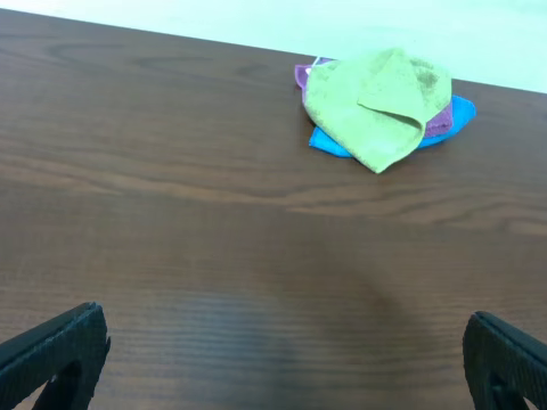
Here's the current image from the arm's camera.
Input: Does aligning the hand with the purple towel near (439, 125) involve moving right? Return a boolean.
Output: True
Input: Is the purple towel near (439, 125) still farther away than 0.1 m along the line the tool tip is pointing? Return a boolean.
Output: True
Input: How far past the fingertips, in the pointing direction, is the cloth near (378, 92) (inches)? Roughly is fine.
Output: Roughly 14 in.
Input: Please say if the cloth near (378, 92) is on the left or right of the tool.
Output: The answer is right.
